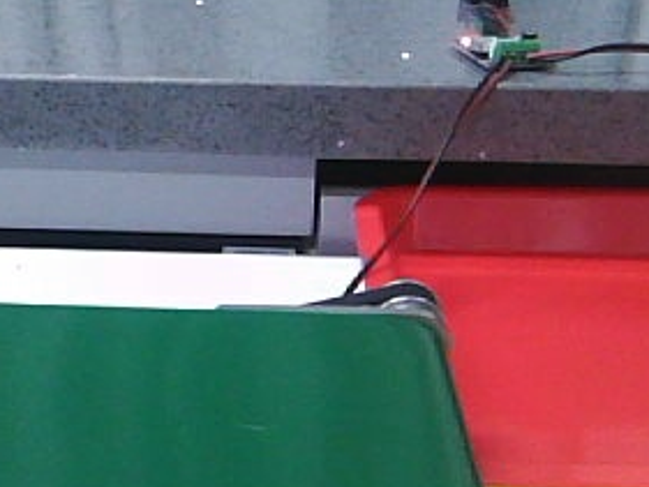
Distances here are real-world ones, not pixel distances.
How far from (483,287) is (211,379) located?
0.815 ft

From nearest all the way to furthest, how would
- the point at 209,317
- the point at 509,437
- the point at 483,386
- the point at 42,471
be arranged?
1. the point at 42,471
2. the point at 209,317
3. the point at 509,437
4. the point at 483,386

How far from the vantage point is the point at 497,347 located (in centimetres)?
52.2

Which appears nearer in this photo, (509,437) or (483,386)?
(509,437)

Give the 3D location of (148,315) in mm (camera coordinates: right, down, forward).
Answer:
(-60, 25, 387)

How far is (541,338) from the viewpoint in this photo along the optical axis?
0.531 m

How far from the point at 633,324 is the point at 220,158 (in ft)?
0.689

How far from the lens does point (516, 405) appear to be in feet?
1.573

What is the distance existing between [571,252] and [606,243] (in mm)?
17

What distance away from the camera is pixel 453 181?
590 mm

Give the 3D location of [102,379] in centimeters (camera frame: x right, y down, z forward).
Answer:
(-6.9, 4.2, 34.8)

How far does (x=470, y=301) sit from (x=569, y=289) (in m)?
0.053

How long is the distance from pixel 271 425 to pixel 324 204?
10.88 inches

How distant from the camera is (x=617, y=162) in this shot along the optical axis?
57.8 cm

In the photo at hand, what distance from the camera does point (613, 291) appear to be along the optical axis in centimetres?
57.9

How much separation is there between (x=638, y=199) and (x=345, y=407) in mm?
300

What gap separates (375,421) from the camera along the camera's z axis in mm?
337

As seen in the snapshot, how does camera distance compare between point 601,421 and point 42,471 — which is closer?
point 42,471

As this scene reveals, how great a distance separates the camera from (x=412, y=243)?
1.947 feet

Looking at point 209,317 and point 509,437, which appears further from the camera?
point 509,437

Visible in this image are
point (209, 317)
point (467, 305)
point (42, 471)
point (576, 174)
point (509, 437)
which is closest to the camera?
point (42, 471)

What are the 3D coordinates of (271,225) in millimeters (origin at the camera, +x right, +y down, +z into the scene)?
(-28, -10, 603)

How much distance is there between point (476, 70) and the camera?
0.579m
